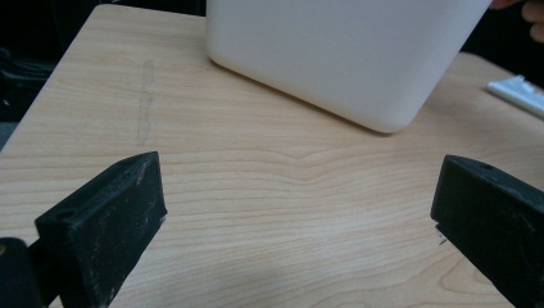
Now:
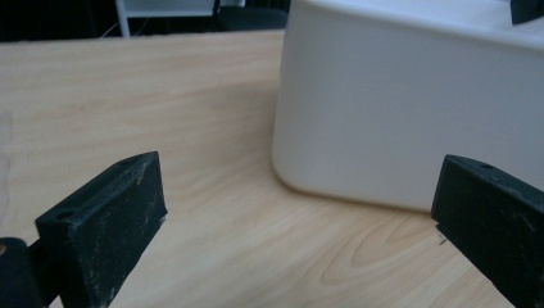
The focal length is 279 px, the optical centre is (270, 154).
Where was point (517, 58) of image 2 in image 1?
out of view
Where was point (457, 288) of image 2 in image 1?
out of view
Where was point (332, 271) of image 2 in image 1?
[453, 279]
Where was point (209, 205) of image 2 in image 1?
[322, 180]
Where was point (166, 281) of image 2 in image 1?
[282, 235]
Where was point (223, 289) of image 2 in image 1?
[338, 260]
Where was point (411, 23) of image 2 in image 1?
out of view
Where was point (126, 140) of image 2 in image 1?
[244, 104]
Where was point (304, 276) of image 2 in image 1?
[422, 274]
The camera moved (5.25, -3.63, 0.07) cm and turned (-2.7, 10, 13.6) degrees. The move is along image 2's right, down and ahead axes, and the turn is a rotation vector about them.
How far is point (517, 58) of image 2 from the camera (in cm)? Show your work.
Same point in image 1: out of view, so can't triangulate
Estimated depth: about 15.5 cm
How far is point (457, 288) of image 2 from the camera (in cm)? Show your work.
Same point in image 1: out of view, so can't triangulate
Estimated depth: about 19.1 cm
